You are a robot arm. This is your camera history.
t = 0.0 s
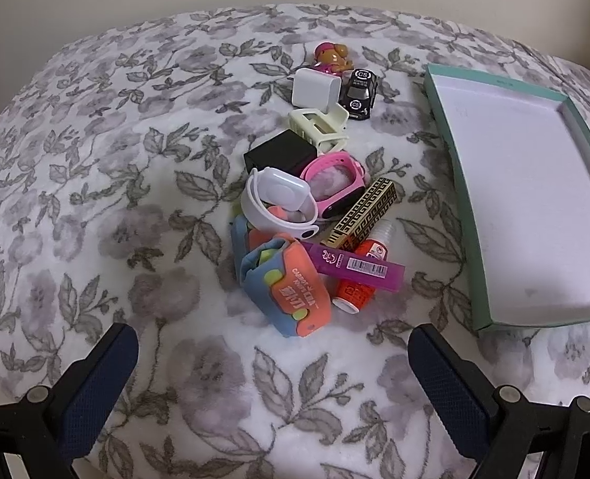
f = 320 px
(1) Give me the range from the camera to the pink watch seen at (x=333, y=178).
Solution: 0.281 m.
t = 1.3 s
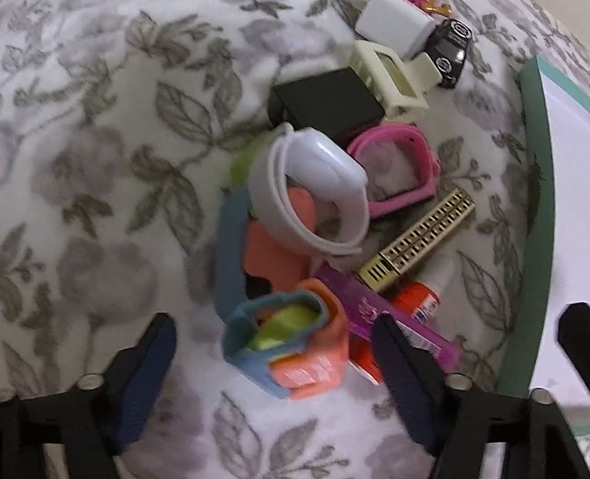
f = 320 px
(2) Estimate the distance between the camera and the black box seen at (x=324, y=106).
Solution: 0.153 m.
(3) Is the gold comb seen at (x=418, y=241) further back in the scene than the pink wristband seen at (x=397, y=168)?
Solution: No.
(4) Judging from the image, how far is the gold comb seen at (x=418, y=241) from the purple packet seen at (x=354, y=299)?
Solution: 0.048 m.
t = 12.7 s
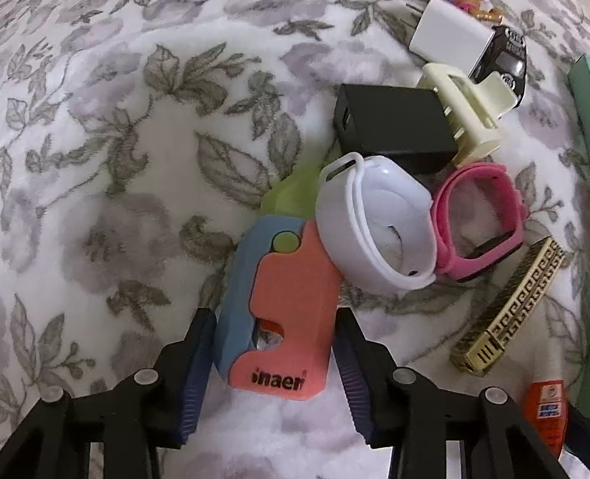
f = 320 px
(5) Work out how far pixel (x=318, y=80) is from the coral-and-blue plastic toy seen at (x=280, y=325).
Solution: 0.137 m.
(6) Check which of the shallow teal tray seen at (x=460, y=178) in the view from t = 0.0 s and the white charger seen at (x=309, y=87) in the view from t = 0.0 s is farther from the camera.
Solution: The white charger.
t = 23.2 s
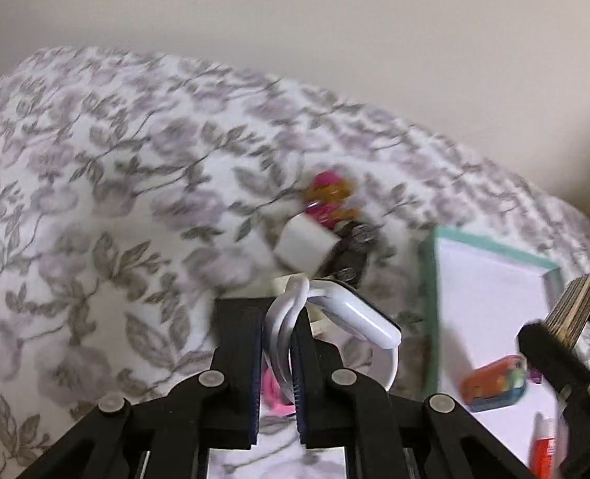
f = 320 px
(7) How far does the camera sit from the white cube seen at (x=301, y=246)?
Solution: 0.271 m.
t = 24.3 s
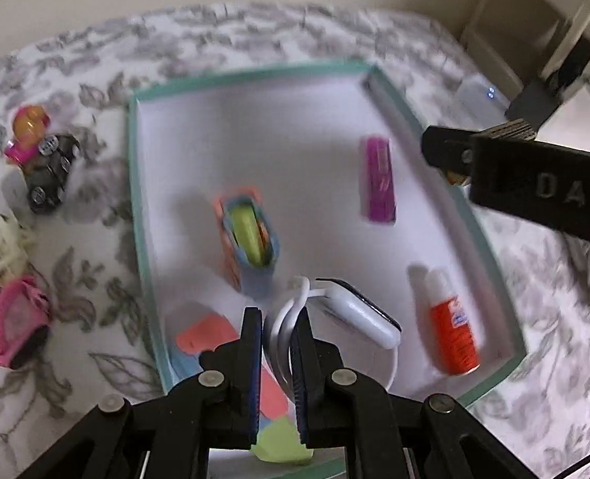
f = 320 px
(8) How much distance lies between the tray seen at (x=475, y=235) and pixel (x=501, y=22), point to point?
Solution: 0.548 m.
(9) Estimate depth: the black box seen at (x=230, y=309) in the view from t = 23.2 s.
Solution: 0.233 m.
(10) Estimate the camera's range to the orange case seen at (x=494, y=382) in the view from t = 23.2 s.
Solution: 0.214 m.
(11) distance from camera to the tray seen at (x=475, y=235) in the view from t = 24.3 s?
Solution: 0.219 m.
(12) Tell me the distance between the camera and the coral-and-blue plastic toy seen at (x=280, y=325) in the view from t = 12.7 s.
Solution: 0.106 m.
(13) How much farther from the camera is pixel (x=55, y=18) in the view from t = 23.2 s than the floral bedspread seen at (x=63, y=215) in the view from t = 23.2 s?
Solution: 0.152 m.
